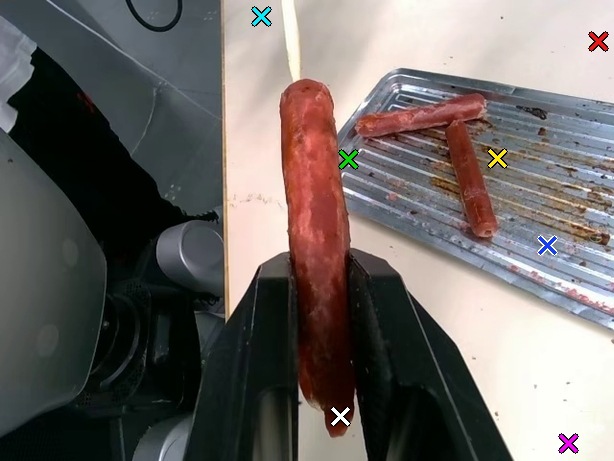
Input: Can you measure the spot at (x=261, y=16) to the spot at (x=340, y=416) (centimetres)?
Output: 44.3cm
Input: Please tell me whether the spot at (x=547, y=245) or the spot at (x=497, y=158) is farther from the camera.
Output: the spot at (x=497, y=158)
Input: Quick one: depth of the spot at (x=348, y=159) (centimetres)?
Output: 28.6cm
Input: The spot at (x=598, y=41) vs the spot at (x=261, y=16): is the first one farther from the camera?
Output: no
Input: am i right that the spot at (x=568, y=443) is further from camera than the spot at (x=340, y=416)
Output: yes
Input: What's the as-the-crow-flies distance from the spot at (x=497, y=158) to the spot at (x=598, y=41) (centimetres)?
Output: 11.8cm
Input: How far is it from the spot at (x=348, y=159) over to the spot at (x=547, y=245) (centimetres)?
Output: 14.1cm
